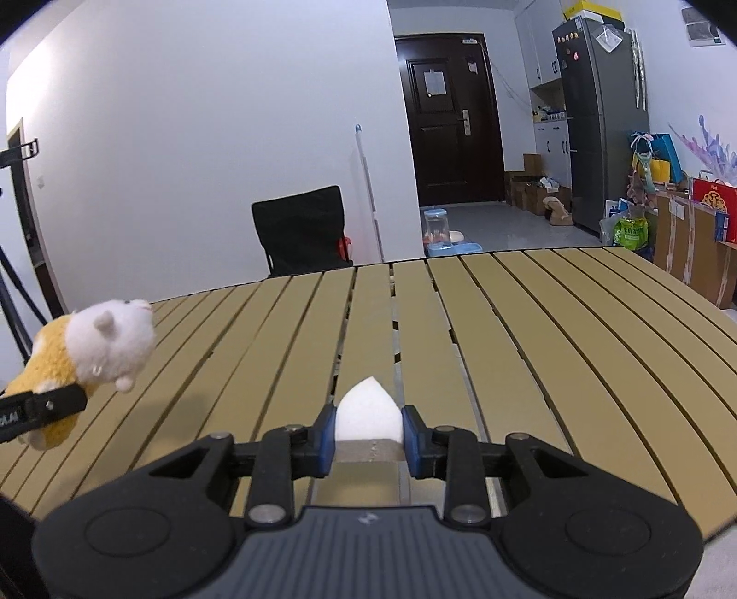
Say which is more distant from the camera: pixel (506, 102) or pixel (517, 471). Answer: pixel (506, 102)
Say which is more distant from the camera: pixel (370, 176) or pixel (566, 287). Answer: pixel (370, 176)
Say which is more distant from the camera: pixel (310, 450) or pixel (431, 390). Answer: pixel (431, 390)
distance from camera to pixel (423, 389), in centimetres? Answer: 28.9
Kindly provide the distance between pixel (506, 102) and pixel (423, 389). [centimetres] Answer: 425.1
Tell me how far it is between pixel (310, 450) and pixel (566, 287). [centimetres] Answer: 45.0
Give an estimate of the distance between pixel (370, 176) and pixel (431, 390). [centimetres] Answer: 156.7
